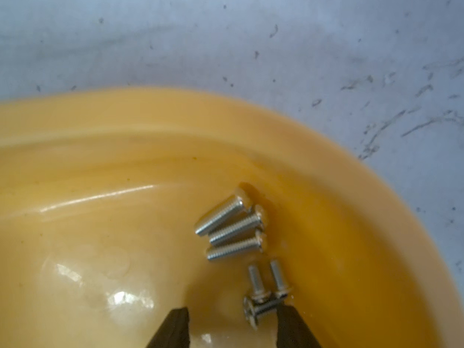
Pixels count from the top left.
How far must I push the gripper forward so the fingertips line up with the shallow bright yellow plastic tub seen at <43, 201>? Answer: Approximately 18 mm
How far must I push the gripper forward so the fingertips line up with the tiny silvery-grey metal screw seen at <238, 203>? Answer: Approximately 19 mm
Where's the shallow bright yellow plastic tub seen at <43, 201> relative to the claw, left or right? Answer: Left
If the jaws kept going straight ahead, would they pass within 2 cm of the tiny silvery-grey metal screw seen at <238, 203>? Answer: No
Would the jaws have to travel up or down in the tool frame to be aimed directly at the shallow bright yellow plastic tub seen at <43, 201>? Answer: Up
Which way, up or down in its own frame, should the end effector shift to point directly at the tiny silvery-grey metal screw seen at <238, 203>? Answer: Up
